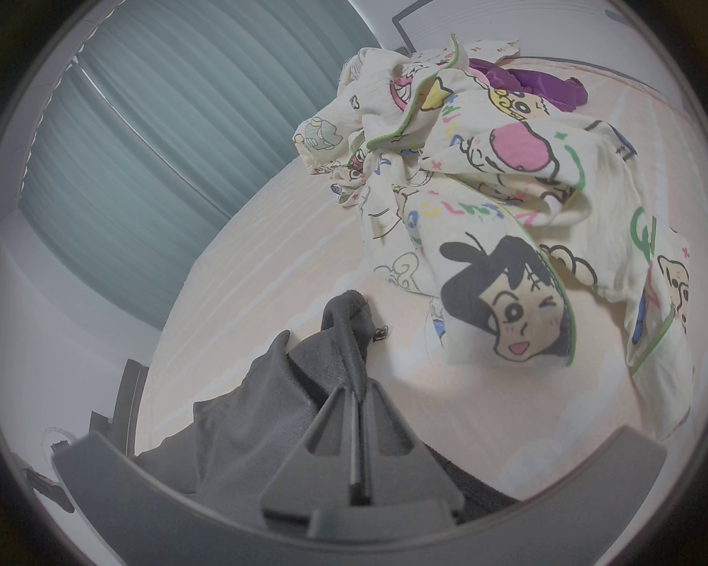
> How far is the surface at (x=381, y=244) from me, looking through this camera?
12.3cm
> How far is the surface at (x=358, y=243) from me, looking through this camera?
17.1cm
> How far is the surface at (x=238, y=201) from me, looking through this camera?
121.8cm
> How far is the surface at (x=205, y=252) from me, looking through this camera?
94.5cm
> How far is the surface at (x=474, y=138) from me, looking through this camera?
6.4cm
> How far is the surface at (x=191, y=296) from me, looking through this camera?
52.4cm
